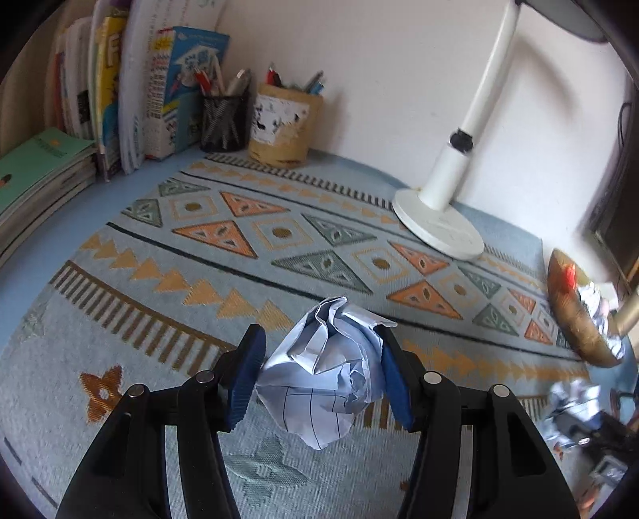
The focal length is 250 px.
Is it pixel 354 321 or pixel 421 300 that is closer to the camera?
pixel 354 321

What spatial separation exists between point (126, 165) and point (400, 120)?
41.8 cm

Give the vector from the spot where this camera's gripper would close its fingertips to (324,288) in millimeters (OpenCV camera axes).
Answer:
(6, -18, 62)

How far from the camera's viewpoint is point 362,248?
24.3cm

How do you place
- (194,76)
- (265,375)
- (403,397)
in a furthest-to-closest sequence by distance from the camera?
(194,76)
(265,375)
(403,397)

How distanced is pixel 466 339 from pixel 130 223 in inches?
13.21

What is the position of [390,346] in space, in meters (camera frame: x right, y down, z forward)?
(0.029, 0.032, 0.092)

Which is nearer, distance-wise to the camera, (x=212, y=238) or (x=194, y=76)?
(x=212, y=238)

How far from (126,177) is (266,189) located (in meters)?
0.20

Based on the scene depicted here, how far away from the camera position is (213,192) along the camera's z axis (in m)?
0.25

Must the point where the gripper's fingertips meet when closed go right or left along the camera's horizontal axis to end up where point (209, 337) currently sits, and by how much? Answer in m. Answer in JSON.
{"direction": "left", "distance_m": 0.066}

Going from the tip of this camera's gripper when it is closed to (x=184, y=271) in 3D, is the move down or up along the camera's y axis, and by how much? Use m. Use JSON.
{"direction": "up", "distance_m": 0.031}

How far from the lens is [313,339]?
0.10 m

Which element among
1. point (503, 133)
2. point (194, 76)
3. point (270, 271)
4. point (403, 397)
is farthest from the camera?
point (503, 133)

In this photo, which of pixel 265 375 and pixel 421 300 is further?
pixel 421 300

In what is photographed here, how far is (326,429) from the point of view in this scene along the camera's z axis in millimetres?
91

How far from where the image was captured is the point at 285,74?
0.31m

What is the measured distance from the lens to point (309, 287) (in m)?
0.19

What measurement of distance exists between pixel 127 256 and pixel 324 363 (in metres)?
0.18

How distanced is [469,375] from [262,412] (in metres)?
0.16

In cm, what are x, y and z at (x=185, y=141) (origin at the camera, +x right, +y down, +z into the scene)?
(-21.7, -20.8, 32.7)

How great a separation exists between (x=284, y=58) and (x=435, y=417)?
459 millimetres

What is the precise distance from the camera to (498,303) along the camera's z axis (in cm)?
24.0

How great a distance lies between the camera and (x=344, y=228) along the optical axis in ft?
0.86

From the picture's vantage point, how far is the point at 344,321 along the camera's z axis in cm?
10.4

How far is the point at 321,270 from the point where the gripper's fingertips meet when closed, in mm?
83

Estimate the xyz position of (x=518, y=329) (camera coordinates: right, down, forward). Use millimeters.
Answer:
(242, 75, 215)
